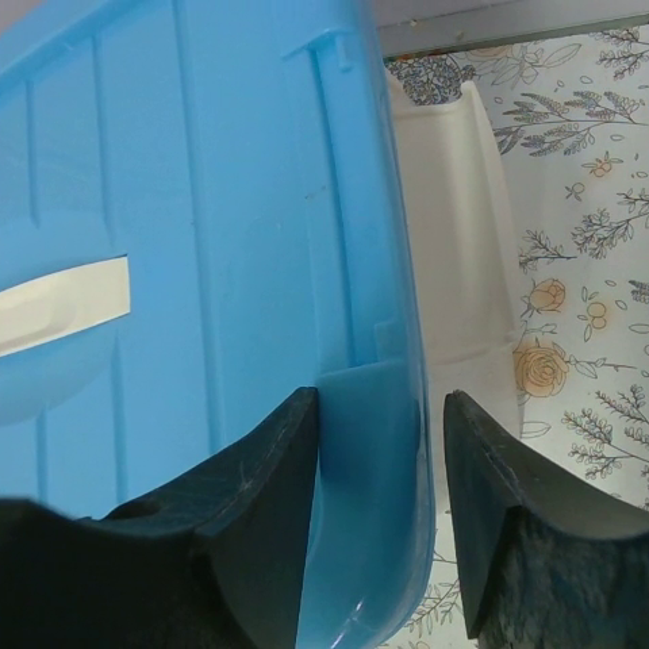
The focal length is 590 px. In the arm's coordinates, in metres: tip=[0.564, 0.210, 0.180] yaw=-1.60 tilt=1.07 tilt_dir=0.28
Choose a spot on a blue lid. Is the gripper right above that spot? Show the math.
Blue lid: pixel (158, 131)
Where the gripper would land: (382, 403)
Offset right in the image ≈ -0.078 m
Offset up in the image ≈ 0.088 m
Image right, in the arm's axes = (cos(yaw), sin(yaw)) = (cos(-1.60), sin(-1.60)) = (-0.029, -1.000)
Image up, in the arm's axes = (-sin(yaw), cos(yaw)) = (1.000, -0.029)
Move = offset right · image right + offset up · image up = -0.078 · (-0.029, -1.000) + 0.088 · (1.000, -0.029) = (0.090, 0.075) m
New position = tip + move = (0.564, 0.210) + (0.090, 0.075) = (0.654, 0.285) m
Distance to move = √(0.090² + 0.075²) = 0.117 m
Lined up (within 0.02 m)? 0.117 ≥ 0.02, so no
